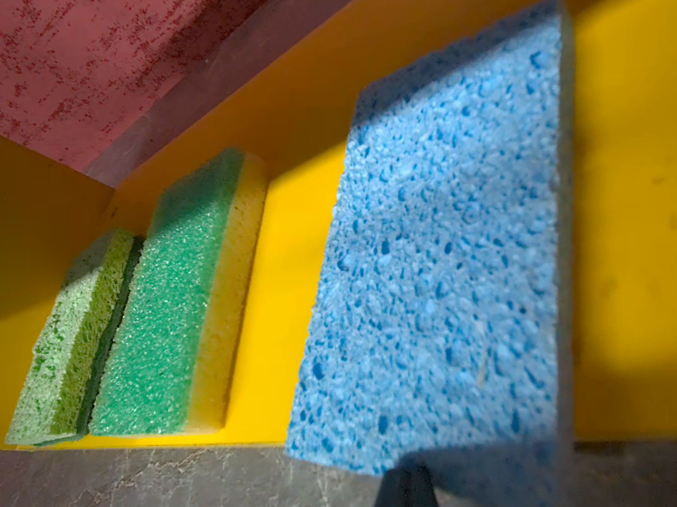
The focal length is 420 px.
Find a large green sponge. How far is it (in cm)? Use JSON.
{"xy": [167, 377], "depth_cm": 15.6}
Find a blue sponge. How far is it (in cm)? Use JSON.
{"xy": [436, 364], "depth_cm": 9.7}
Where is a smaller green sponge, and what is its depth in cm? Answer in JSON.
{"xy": [71, 346], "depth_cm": 22.8}
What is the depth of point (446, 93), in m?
0.13
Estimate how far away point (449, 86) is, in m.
0.13
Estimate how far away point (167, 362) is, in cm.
16.0
